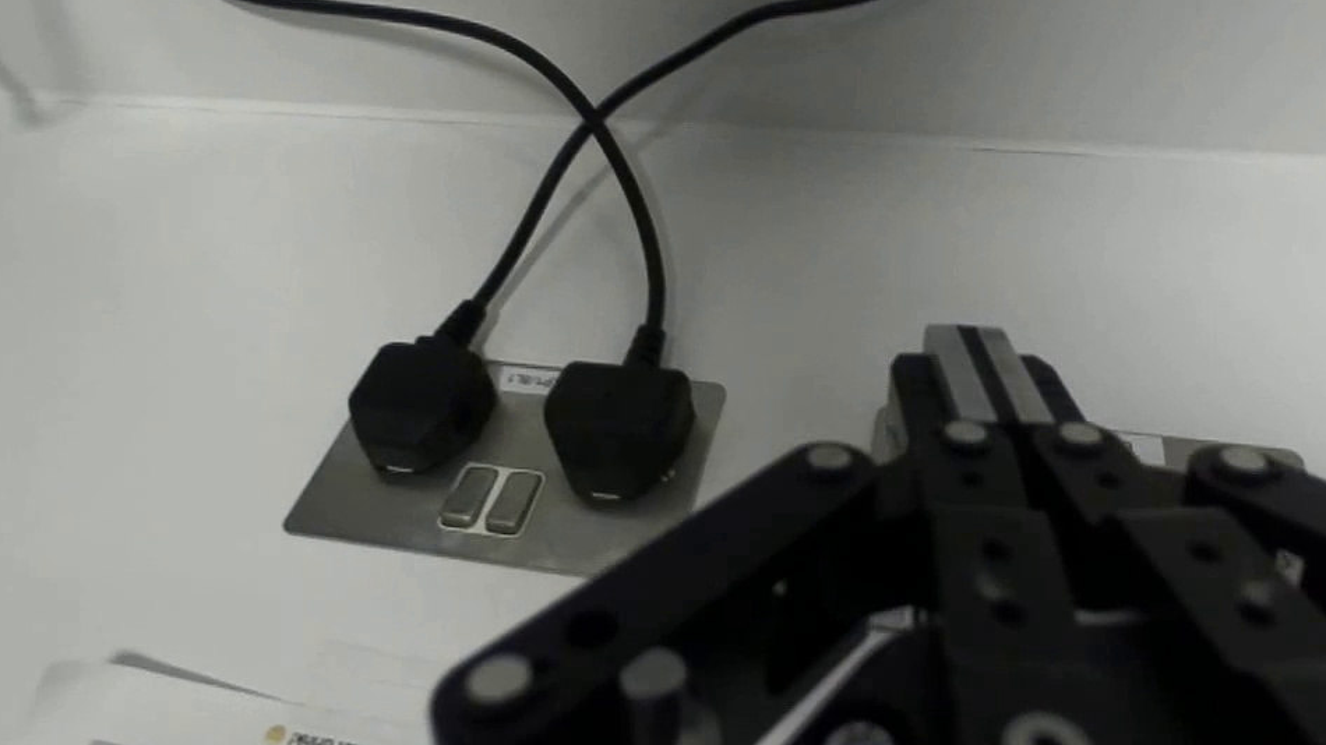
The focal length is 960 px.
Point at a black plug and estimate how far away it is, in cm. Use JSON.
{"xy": [617, 403], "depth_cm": 33.8}
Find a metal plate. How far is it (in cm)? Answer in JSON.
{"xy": [369, 508], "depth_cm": 34.6}
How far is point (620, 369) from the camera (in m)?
0.350
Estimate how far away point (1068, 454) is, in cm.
12.3
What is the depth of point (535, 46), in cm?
47.4
